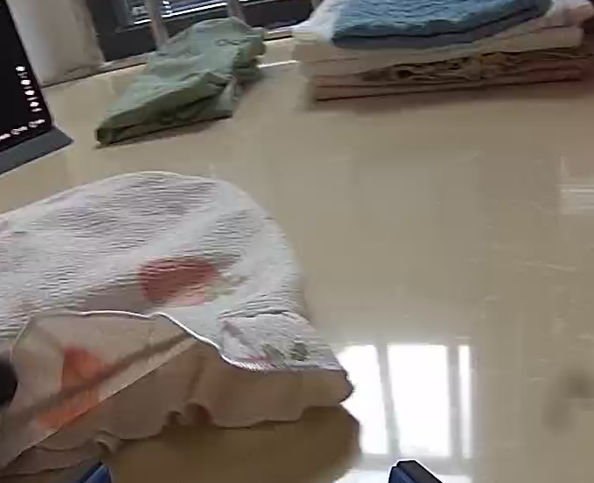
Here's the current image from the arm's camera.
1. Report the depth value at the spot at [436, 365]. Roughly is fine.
approx. 24 cm
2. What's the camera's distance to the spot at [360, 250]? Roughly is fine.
approx. 33 cm
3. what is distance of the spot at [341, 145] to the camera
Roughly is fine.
approx. 48 cm
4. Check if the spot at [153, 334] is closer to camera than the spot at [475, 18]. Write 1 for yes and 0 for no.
1
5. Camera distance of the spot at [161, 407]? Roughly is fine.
approx. 22 cm
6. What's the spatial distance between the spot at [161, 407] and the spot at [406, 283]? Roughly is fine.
approx. 13 cm
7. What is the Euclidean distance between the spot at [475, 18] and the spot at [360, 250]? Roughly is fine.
approx. 29 cm
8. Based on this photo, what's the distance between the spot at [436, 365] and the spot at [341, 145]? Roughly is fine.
approx. 27 cm
